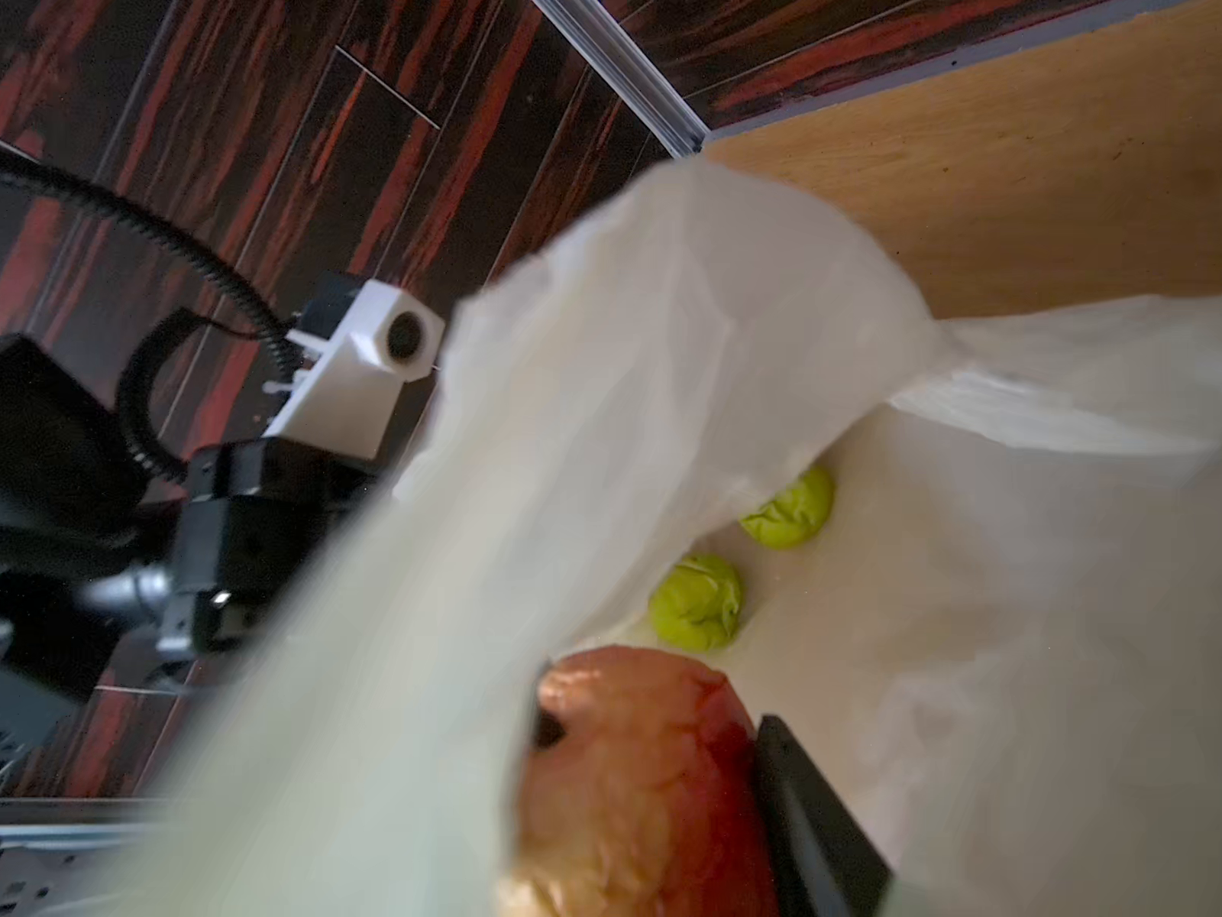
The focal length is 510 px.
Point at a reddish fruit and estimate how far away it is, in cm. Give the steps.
Pixel: (636, 807)
Edges: (522, 781), (750, 781)
Size in the image = 750 - 522 = 228 px
Actual size ~ 3.3 cm
Distance from the camera = focal length * actual size / size in the image = 510 * 3.3 / 228 = 7.4 cm
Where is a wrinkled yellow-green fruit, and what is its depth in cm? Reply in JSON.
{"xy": [697, 597], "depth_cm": 34.7}
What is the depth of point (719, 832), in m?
0.071
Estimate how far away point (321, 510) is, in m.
0.185
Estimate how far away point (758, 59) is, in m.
0.539
